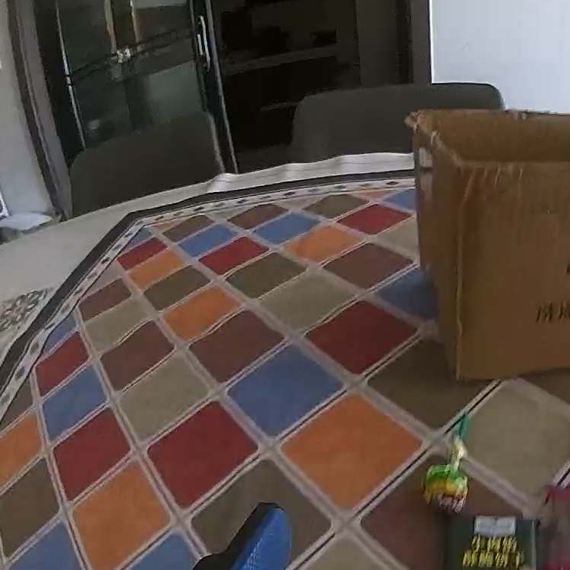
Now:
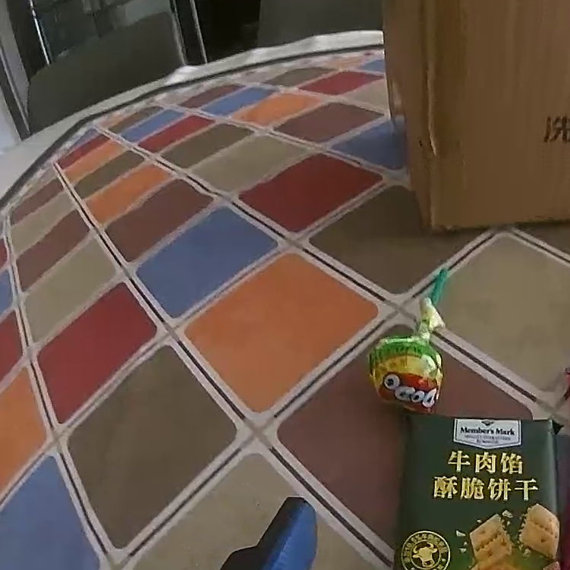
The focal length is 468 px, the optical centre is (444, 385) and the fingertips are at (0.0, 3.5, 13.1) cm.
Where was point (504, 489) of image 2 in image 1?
[504, 559]
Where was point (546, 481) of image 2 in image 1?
[530, 555]
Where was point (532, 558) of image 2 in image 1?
out of view
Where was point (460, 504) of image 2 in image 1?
[479, 568]
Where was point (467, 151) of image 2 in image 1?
[483, 330]
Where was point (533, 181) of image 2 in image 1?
[529, 347]
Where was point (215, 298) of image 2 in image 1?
[301, 425]
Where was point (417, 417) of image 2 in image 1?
[451, 517]
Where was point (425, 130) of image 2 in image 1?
[454, 317]
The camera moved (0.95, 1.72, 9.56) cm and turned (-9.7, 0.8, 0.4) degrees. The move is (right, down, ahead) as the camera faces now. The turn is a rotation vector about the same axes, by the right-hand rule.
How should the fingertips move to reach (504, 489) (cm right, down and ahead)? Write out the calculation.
In image 1: (504, 559)
Lens distortion: too large to triangulate
Depth: about 13.2 cm
Right of the camera = (x - centre x) * depth / focal length = (504 - 444) * 13.2 / 468 = 1.7 cm
Down from the camera = (y - centre y) * depth / focal length = (489 - 385) * 13.2 / 468 = 2.9 cm
Offset = (right, down, depth) - fingertips = (1.7, 2.9, 13.2) - (0.0, 3.5, 13.1) = (1.7, -0.6, 0.1) cm
Between the fingers? yes
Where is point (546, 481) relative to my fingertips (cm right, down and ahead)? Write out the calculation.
In image 1: (530, 555)
Lens distortion: too large to triangulate
Depth: about 13.3 cm
Right of the camera = (x - centre x) * depth / focal length = (546 - 444) * 13.3 / 468 = 2.9 cm
Down from the camera = (y - centre y) * depth / focal length = (481 - 385) * 13.3 / 468 = 2.7 cm
Offset = (right, down, depth) - fingertips = (2.9, 2.7, 13.3) - (0.0, 3.5, 13.1) = (2.9, -0.8, 0.2) cm
Between the fingers? maybe
